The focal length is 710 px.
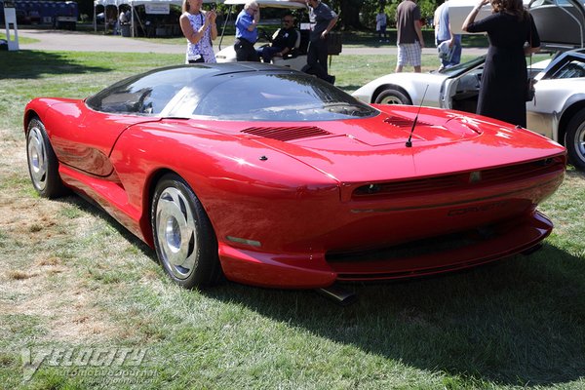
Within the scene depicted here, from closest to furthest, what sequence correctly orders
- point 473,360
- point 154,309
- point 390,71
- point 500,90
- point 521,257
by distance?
1. point 473,360
2. point 154,309
3. point 521,257
4. point 500,90
5. point 390,71

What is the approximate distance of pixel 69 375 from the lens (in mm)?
2750

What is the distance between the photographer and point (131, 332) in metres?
3.12

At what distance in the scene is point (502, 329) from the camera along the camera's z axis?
10.3ft

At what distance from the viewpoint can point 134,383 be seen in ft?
8.82

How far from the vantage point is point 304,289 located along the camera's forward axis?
309 centimetres

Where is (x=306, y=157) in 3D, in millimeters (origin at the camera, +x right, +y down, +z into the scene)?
(62, -166, 3119)

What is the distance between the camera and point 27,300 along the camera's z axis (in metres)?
3.50

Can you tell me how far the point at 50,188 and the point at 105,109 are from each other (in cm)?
101

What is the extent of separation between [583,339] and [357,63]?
16002mm

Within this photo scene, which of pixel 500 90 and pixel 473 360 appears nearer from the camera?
pixel 473 360

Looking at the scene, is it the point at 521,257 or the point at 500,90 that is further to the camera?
the point at 500,90

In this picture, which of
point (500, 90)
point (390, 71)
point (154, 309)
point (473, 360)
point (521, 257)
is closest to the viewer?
point (473, 360)

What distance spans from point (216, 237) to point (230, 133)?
57cm

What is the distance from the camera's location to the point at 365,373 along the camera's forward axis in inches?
109

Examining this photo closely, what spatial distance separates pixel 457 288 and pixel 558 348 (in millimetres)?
703

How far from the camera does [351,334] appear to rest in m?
3.09

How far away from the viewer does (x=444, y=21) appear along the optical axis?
11.9 m

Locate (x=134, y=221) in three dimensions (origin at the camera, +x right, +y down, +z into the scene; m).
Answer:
(-0.88, 0.15, 3.92)

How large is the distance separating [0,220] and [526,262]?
342cm

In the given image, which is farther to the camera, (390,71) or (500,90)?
(390,71)

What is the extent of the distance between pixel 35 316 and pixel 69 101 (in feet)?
7.37

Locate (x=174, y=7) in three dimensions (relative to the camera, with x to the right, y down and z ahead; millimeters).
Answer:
(-7126, -11291, 42531)
